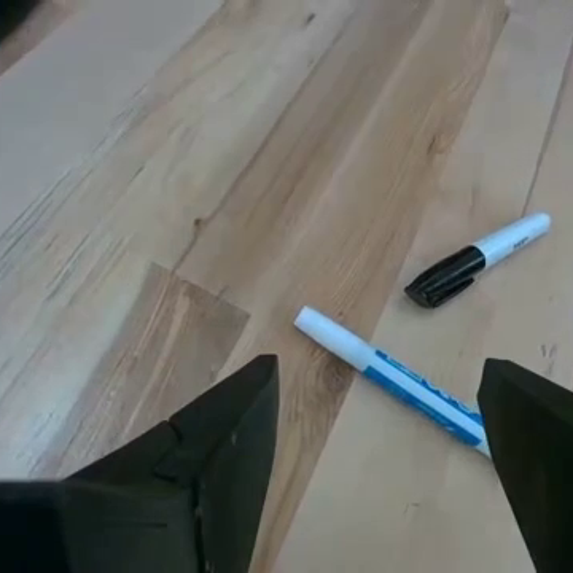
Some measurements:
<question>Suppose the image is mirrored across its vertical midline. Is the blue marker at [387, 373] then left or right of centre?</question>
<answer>Left</answer>
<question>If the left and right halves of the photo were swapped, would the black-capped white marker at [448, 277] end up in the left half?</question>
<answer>Yes</answer>
